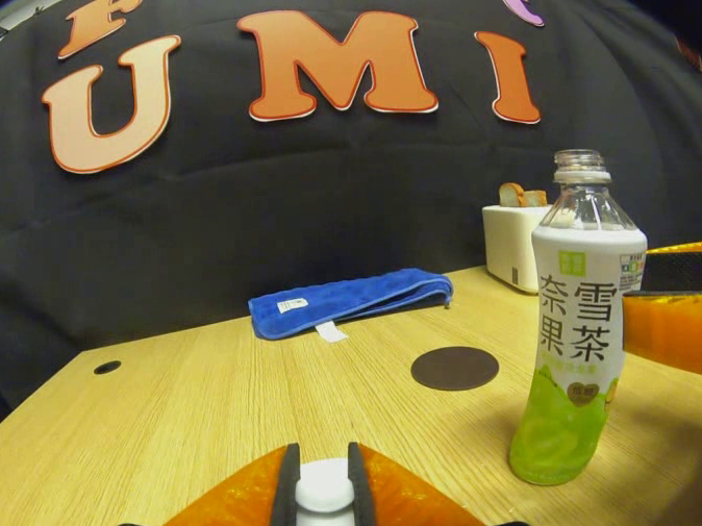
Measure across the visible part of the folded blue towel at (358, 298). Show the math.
Actual span ≈ 36.1 cm
Edges: (252, 321), (449, 280)
Apparent span = √((449 - 252)² + (321 - 280)²) = 201 px
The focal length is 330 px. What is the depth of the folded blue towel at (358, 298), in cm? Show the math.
Depth = focal length × actual span / apparent span = 330 × 36.1 / 201 = 59.3 cm
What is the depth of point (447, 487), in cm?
18.4
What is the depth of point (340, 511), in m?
0.099
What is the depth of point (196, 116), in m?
0.492
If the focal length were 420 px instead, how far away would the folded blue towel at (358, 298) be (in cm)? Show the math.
Depth = focal length × actual span / apparent span = 420 × 36.1 / 201 = 75.4 cm
